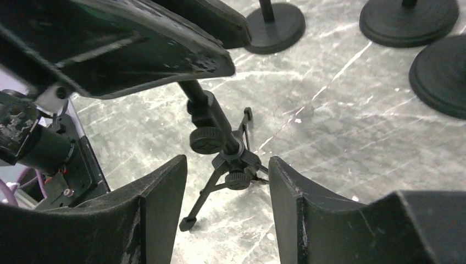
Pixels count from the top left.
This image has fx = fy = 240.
Given the gripper's current pointing direction, how far ahead of the fingertips is the tripod at [214, 139]? Round it. Tell me briefly.
Answer:
Roughly 1 cm ahead of the tips.
